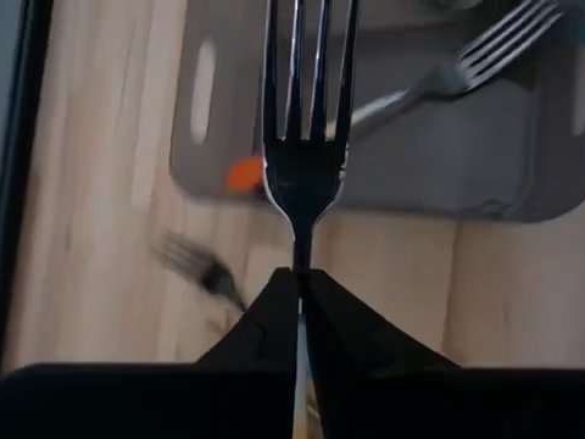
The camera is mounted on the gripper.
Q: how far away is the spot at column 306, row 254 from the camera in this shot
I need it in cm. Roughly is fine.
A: 10 centimeters
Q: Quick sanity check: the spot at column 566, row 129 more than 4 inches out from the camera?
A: Yep
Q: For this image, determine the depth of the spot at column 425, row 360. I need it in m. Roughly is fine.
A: 0.06 meters
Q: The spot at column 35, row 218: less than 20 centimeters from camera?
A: Nope
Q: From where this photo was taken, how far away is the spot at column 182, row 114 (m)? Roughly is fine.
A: 0.22 meters
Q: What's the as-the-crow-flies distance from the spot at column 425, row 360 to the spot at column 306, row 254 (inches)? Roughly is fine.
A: 2 inches
